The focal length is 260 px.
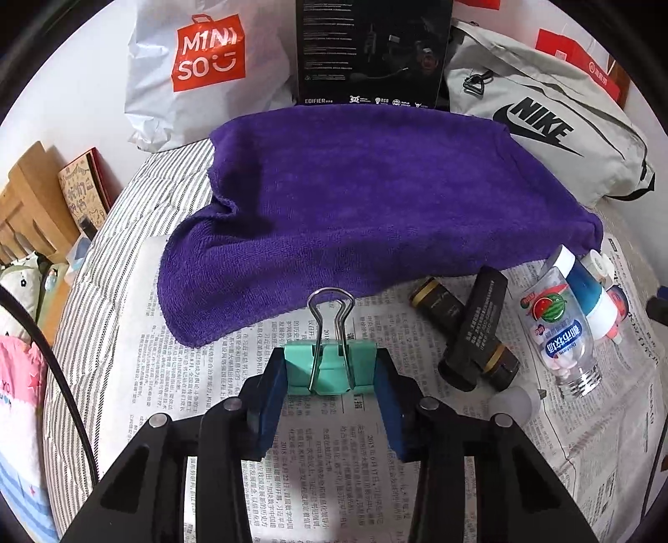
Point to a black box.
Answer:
(372, 50)

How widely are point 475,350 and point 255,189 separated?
0.18 metres

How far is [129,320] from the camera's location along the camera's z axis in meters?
0.13

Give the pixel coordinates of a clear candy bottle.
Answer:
(557, 334)

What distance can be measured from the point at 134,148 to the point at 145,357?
0.54 metres

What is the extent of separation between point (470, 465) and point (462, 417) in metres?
0.05

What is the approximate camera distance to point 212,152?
0.25 m

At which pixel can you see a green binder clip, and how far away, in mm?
(301, 364), 110 mm

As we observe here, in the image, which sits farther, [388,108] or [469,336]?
[388,108]

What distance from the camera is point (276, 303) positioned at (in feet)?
0.43

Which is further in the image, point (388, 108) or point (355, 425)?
point (388, 108)

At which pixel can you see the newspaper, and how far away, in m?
[217, 376], 0.118 m

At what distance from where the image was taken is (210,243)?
115 mm

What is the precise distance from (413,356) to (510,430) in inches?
2.84

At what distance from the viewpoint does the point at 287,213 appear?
175 mm

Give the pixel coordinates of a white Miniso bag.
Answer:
(201, 63)

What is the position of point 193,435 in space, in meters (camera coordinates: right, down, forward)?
(-0.043, 0.046, 0.063)

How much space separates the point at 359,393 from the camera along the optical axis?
0.12 meters

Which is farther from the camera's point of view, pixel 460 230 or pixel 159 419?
pixel 460 230

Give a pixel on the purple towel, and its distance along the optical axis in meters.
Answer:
(376, 201), 0.182 meters

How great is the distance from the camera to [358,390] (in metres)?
0.11

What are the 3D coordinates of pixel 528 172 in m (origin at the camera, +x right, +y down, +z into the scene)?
(0.230, -0.137, 0.207)

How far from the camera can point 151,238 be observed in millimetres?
169
